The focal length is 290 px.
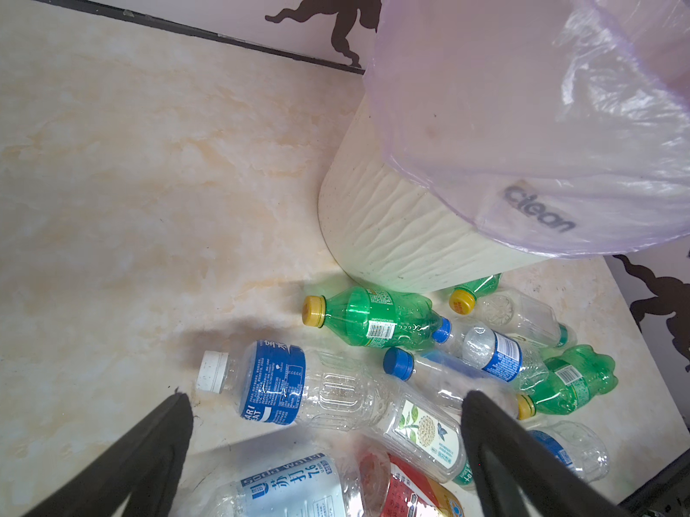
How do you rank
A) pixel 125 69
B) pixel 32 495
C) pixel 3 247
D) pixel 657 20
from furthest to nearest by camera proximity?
pixel 125 69 > pixel 657 20 > pixel 3 247 > pixel 32 495

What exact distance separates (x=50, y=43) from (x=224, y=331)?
0.379 m

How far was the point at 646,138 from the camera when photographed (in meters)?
0.129

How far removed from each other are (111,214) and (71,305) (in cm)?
9.0

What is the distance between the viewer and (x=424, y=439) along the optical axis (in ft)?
0.954

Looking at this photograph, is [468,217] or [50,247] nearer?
[468,217]

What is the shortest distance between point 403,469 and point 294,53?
58.3 centimetres

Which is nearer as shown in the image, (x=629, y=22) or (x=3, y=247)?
(x=3, y=247)

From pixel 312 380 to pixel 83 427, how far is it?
7.49 inches

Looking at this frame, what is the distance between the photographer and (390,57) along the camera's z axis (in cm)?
18.5

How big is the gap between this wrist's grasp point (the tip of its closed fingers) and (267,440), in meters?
0.236

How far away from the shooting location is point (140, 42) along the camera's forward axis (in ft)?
1.168

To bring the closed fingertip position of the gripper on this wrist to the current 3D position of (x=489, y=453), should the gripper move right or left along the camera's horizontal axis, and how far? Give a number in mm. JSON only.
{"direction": "right", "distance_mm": 49}

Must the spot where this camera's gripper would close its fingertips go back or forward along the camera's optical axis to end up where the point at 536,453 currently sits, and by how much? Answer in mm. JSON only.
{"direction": "back", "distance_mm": 21}

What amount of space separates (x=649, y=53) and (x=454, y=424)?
374mm

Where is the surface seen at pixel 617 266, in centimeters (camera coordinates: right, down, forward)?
(61.8, 1.6, 71.4)

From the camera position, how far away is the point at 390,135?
0.196 meters

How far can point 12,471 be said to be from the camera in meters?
0.203

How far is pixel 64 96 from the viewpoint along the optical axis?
0.294m

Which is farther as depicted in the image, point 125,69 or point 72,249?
point 125,69

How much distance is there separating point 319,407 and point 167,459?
19.5 centimetres

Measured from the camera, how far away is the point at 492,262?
252mm

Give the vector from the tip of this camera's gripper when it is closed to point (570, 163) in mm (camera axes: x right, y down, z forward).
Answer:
(116, -90, 51)

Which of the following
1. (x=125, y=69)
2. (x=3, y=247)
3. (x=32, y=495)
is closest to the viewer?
(x=32, y=495)

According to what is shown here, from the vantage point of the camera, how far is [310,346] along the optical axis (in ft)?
1.090

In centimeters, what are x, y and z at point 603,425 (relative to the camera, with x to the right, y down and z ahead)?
(39.8, 24.3, 49.5)

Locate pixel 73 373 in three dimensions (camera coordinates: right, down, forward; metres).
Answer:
(-0.232, 0.092, 0.234)
